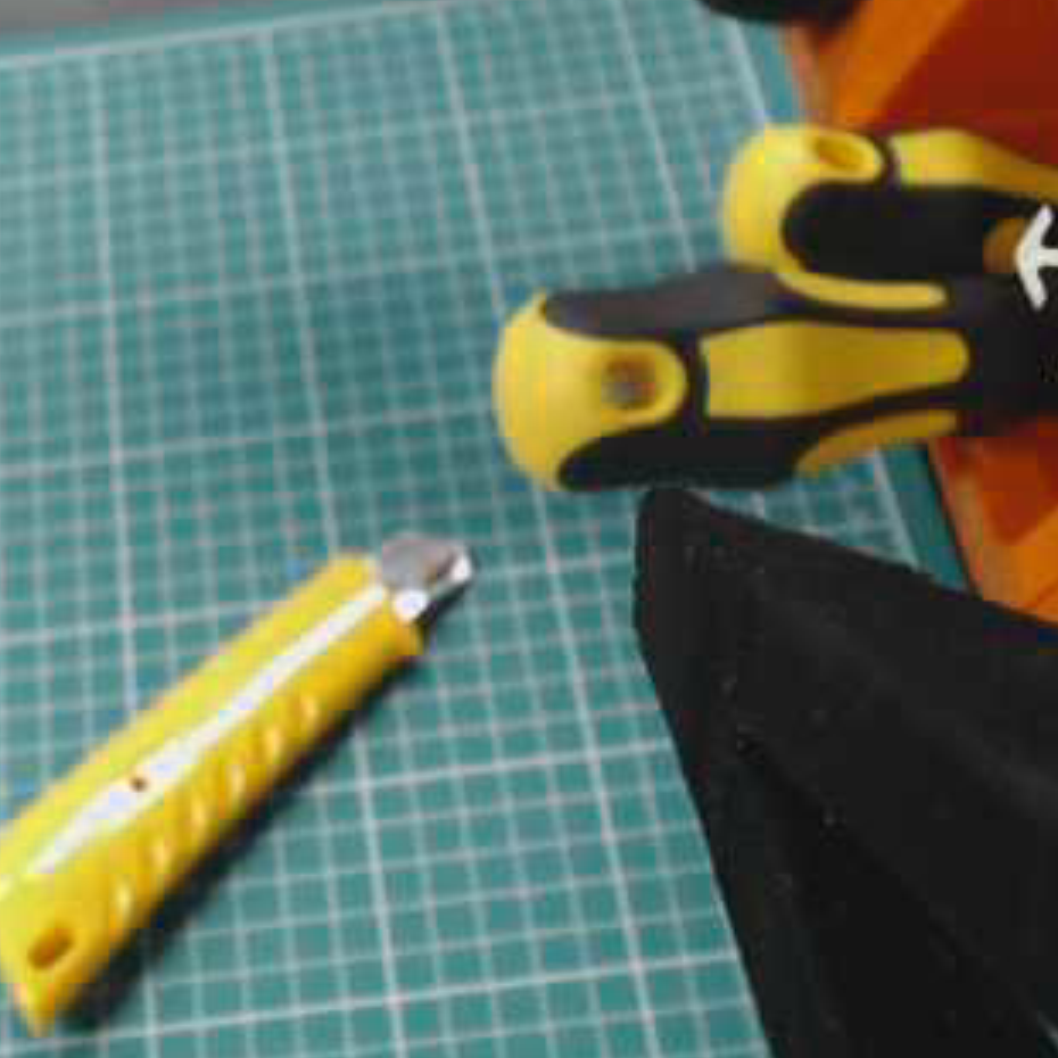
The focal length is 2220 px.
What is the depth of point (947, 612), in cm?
12.2
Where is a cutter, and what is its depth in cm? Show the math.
Position in the image: (223, 762)
Edge pixels: (157, 701), (268, 807)
Size in the image = sqrt((268 - 157)**2 + (807 - 701)**2) = 153 px
True size ~ 3.3 cm
Distance = focal length * true size / size in the image = 2220 * 3.3 / 153 = 47.9 cm
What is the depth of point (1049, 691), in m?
0.108
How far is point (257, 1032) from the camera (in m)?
0.440
